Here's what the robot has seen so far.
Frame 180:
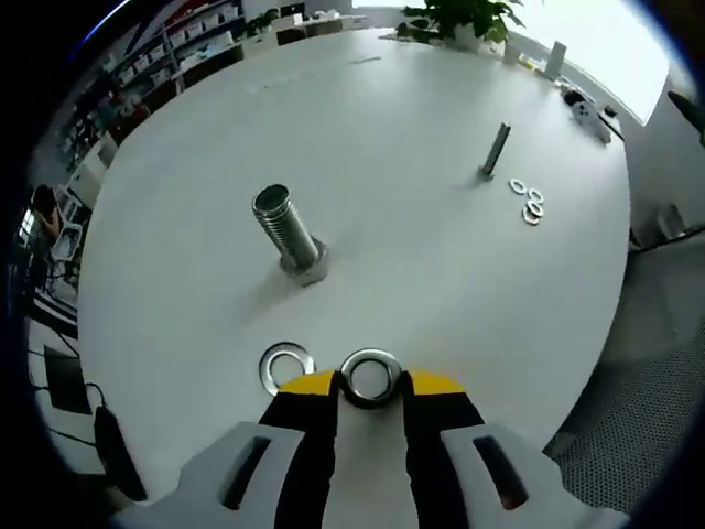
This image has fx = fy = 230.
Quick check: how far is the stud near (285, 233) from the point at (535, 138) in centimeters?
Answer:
34.9 cm
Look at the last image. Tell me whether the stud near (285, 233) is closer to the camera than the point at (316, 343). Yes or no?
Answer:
yes
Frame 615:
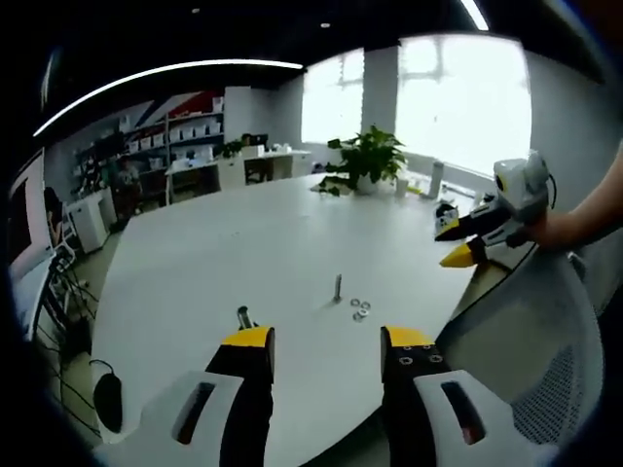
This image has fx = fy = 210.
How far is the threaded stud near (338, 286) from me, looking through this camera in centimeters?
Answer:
36.0 cm
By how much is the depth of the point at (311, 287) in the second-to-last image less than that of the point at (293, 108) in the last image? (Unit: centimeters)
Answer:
385.6 cm
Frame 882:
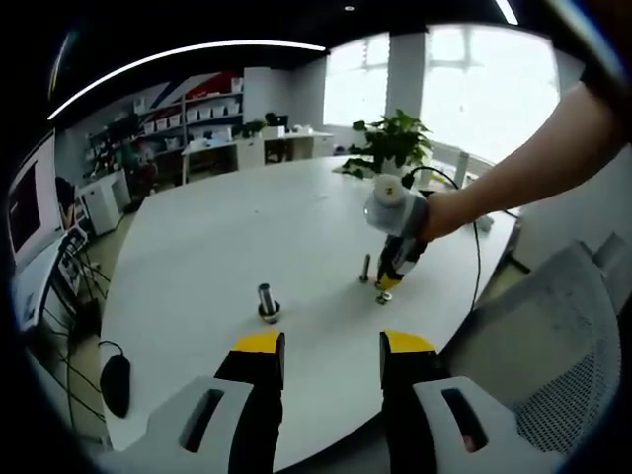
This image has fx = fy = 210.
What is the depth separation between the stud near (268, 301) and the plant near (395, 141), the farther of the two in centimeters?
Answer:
56.3 cm
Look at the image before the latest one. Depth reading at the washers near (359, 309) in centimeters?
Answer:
35.7 cm
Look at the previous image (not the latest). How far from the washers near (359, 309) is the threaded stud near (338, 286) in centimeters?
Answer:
6.0 cm
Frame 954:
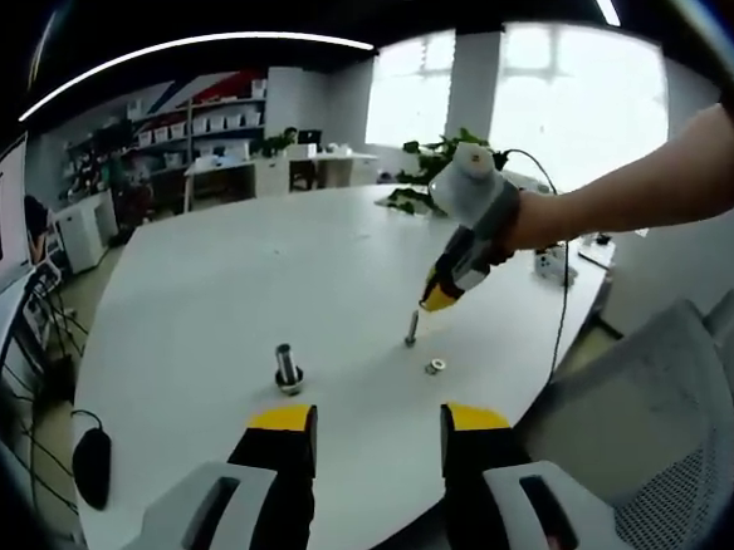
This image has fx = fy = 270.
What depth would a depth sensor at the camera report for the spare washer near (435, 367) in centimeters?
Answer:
33.5 cm
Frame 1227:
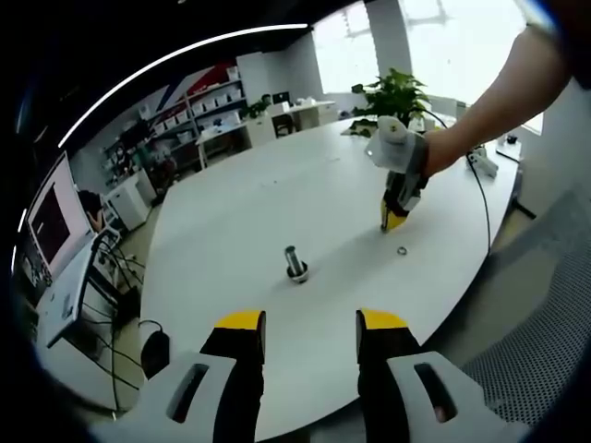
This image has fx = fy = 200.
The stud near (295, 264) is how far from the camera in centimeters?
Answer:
29.2 cm
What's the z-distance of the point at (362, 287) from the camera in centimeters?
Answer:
28.1 cm
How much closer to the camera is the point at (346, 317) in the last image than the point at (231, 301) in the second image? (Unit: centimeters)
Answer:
11.0 cm
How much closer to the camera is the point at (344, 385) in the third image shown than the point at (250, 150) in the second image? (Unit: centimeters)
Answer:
257.4 cm
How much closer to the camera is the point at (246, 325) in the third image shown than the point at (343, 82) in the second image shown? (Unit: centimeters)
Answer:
260.9 cm
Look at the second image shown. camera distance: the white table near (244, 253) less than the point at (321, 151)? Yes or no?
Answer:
yes
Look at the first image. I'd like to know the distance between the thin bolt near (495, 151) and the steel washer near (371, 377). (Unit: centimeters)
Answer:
19.0 cm
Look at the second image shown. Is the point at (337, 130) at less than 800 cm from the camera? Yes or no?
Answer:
yes
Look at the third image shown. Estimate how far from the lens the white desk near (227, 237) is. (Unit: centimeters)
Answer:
48.5 cm
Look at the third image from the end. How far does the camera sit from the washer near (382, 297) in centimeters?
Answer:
34.4 cm
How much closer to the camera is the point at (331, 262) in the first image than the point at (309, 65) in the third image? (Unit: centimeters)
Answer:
342.9 cm
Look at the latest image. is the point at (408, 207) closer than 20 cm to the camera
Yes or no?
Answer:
no
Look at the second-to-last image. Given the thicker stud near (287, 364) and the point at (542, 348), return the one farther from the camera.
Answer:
the point at (542, 348)
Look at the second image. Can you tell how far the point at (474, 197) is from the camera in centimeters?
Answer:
123.6 cm
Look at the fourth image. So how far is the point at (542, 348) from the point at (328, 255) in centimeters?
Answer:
48.9 cm
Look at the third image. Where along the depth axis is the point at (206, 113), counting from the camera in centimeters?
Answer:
348.8 cm
